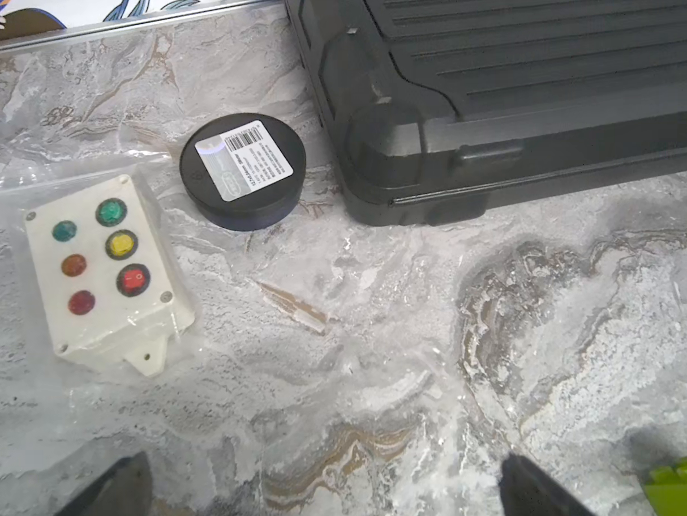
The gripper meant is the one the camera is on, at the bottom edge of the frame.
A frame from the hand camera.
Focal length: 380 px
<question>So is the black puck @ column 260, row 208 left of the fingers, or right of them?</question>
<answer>Left.</answer>
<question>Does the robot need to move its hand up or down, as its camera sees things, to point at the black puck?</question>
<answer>Up.</answer>
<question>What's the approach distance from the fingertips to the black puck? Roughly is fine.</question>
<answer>6 in.</answer>
